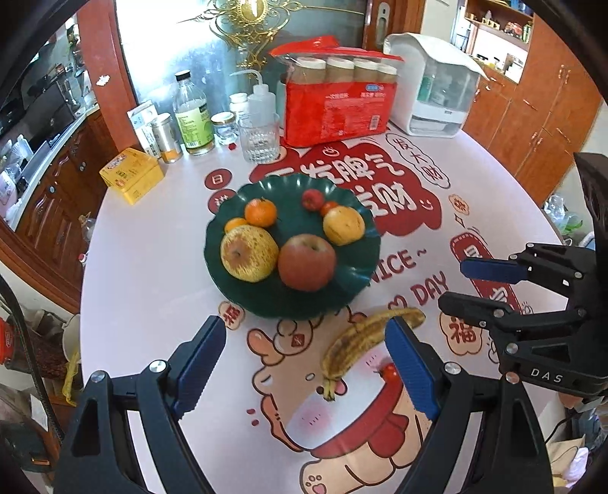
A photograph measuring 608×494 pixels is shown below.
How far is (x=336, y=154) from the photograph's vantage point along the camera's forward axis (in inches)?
18.02

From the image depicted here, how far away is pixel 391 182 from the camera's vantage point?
0.42m

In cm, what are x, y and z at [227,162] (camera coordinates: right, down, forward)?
(-15.7, -19.8, 43.9)

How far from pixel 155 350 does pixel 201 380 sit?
233 mm

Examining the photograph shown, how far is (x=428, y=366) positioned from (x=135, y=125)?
0.62 m

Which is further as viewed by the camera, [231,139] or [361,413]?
[231,139]

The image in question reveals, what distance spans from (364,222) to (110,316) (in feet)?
1.37

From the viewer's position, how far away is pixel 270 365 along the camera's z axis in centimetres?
24.7

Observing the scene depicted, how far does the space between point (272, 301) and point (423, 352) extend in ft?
0.69

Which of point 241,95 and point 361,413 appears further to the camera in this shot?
point 241,95

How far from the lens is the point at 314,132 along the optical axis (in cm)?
43.2

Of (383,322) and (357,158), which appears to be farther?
(357,158)

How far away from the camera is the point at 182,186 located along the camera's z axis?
1.316 feet

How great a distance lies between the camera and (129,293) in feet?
0.93

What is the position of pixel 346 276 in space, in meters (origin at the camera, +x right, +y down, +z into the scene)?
(0.057, 0.024, 0.296)

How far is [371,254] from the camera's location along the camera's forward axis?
304 millimetres

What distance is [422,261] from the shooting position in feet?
1.07
